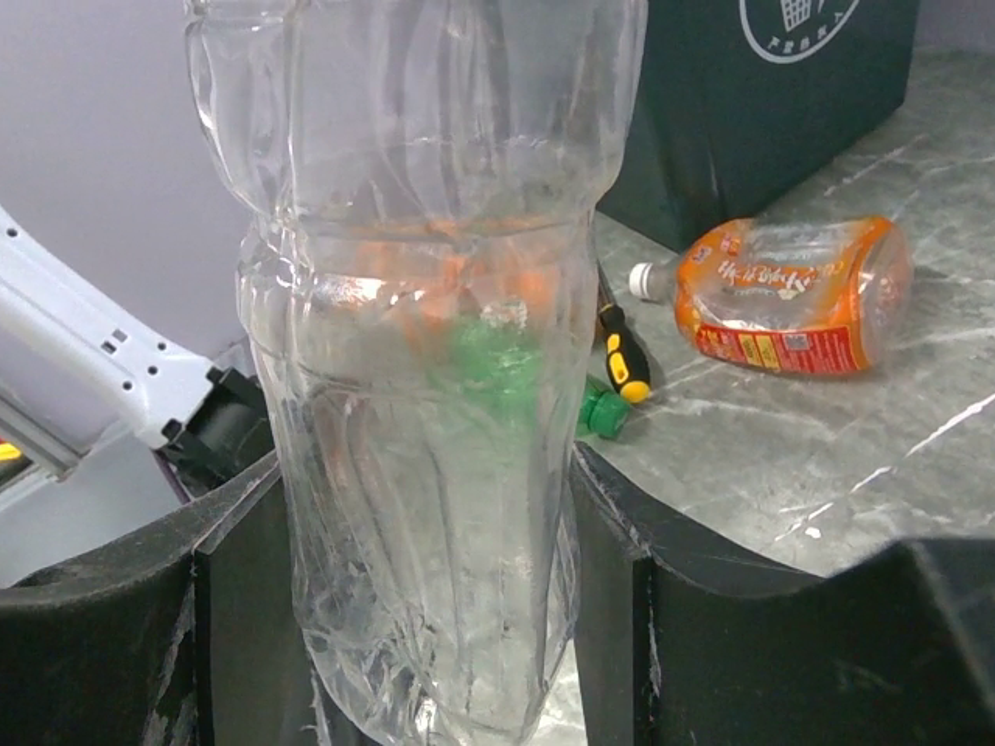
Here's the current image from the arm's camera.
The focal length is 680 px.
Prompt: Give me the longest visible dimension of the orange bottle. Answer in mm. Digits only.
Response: 192

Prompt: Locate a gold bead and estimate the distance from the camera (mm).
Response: Not visible.

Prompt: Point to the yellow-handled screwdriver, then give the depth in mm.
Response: 622,358, 507 millimeters

